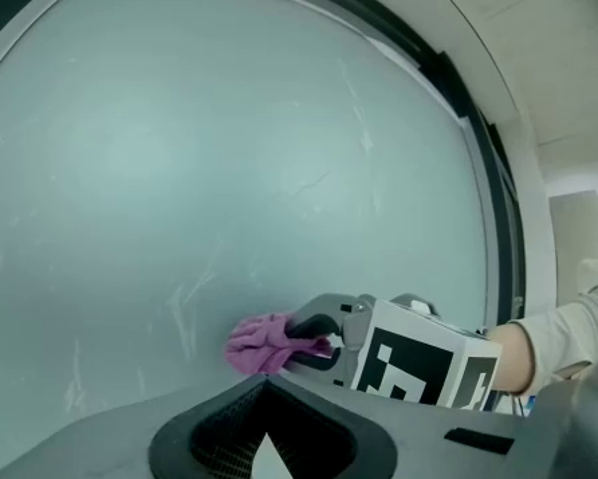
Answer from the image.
Let me check the distance from the cloth @ (x=259, y=342) to pixel (x=110, y=201). Measure in centimetres. 23.5 cm
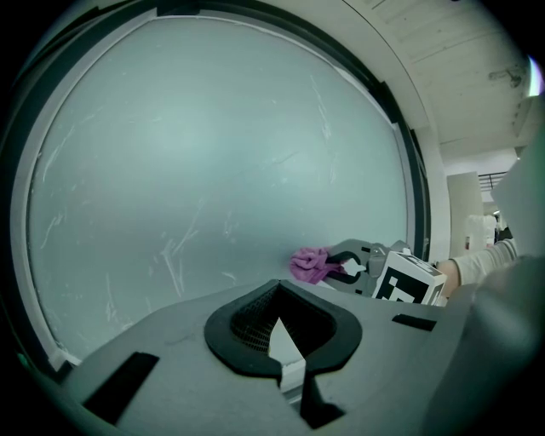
Let me check the distance from the cloth @ (x=308, y=264) to pixel (x=280, y=246). Measure in centimetres. 6.0 cm
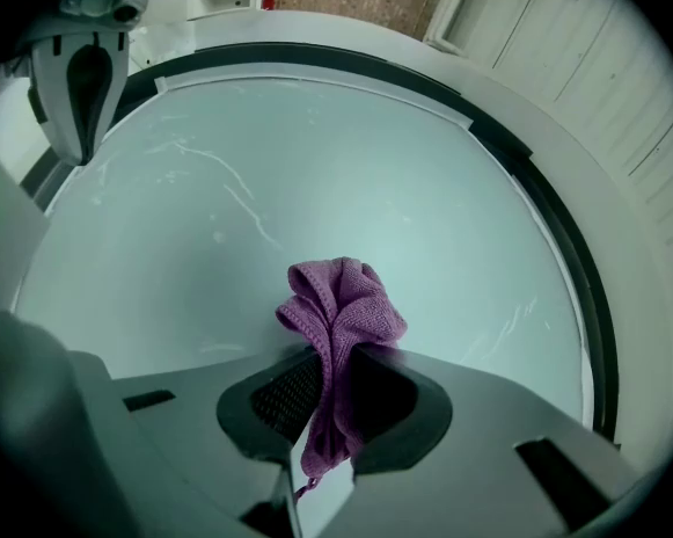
Let me check the distance from pixel (x=244, y=332) to the cloth @ (x=341, y=303). Measure in centimetres. 7.3 cm
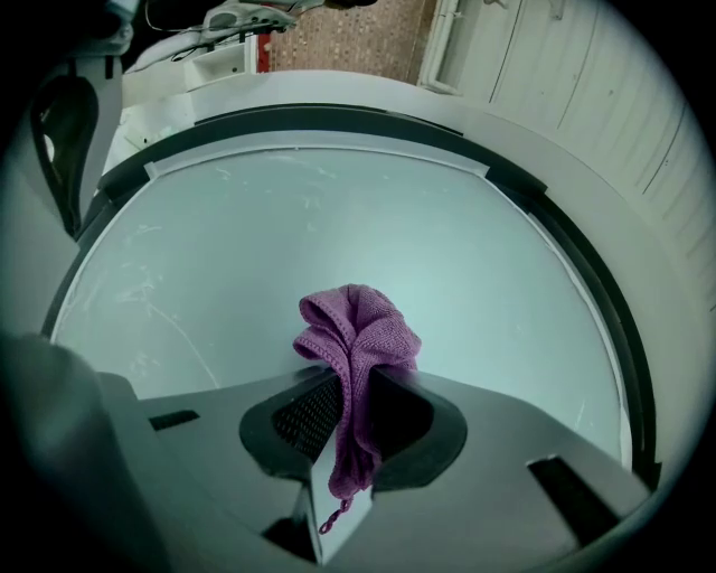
Let me check the distance from the cloth @ (x=358, y=330) to pixel (x=241, y=353). Measure in centimetres. 9.6 cm
